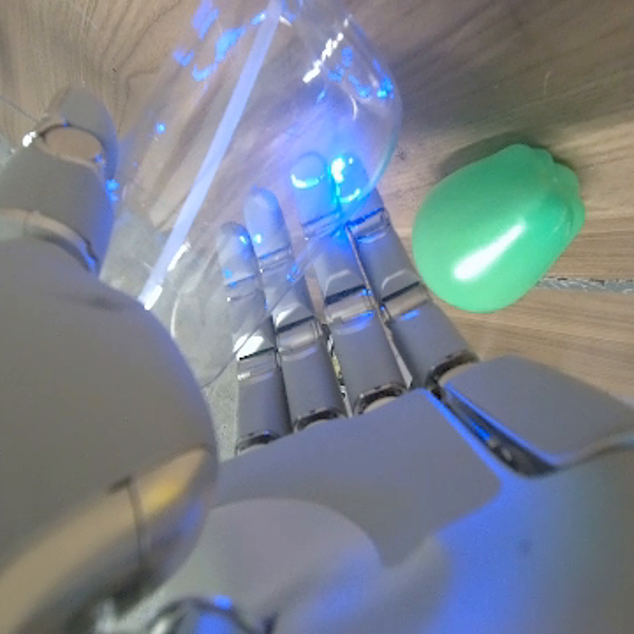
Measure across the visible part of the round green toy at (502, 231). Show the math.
Real span ≈ 6.4 cm
Edge pixels: (447, 176), (544, 273)
Span in pixels = √((544 - 447)² + (273 - 176)²) = 137 px
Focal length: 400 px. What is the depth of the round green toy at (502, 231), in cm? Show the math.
Depth = focal length × real span / span in pixels = 400 × 6.4 / 137 = 18.7 cm
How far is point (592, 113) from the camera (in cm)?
15.7
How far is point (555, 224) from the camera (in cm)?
17.0
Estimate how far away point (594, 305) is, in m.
0.29
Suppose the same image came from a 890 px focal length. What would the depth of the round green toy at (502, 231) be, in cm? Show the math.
Depth = focal length × real span / span in pixels = 890 × 6.4 / 137 = 41.6 cm
